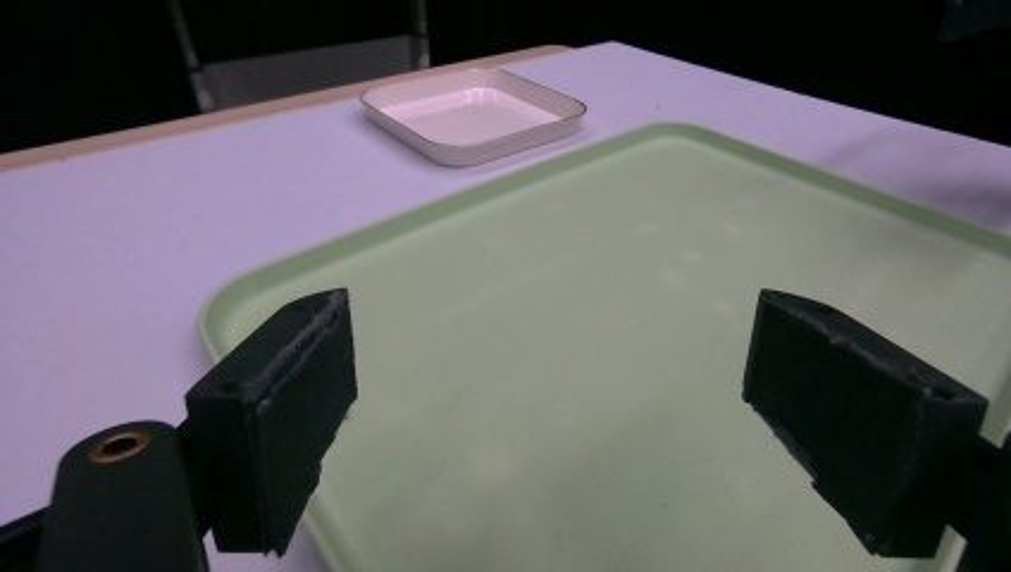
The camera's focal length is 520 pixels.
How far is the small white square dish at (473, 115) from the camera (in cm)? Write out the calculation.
Physical size ≈ 16.1 cm
Edge pixels: (390, 131), (576, 100)
Size in pixels = √((576 − 390)² + (131 − 100)²) = 189 px
Depth = focal length × physical size / size in pixels = 520 × 16.1 / 189 = 44.3 cm
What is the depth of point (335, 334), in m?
0.08
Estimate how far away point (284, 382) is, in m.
0.07
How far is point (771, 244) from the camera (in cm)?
30.2
